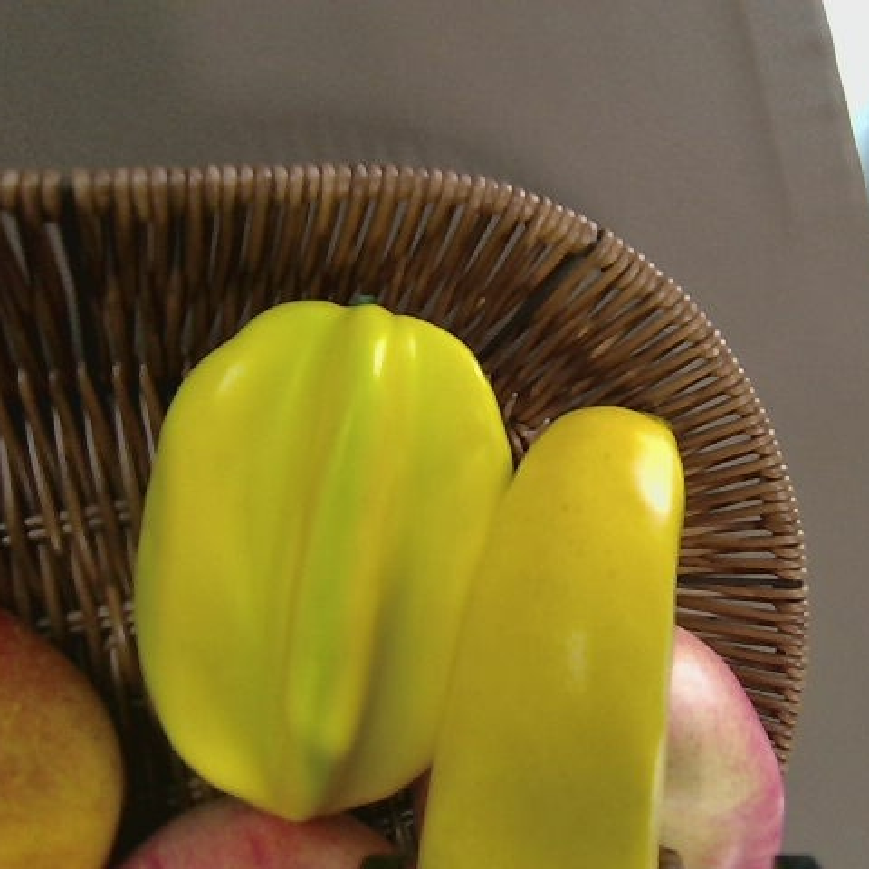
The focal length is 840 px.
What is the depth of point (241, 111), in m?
0.196
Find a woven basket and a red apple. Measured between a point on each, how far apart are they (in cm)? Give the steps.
Woven basket: pixel (85, 285), depth ≈ 16.3 cm
Red apple: pixel (221, 833), depth ≈ 16.2 cm
Offset across the image ≈ 11.0 cm
Depth offset = 16.3 − 16.2 = 0.1 cm
Distance = √(offset across the image² + depth offset²) = √(11.0² + 0.1²) = 11.0 cm
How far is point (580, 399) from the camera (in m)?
0.223
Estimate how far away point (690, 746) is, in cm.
17.0
